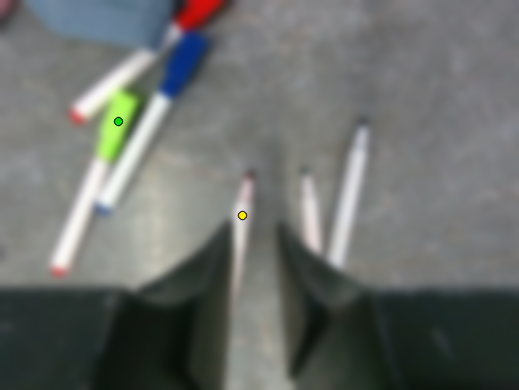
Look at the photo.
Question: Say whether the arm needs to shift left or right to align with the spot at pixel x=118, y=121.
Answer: Left, that's it.

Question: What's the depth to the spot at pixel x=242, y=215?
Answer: 17.6 cm or so.

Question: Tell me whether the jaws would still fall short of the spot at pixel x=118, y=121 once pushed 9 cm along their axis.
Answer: no

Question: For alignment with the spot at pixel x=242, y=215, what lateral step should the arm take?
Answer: 0.8 cm to the left or so.

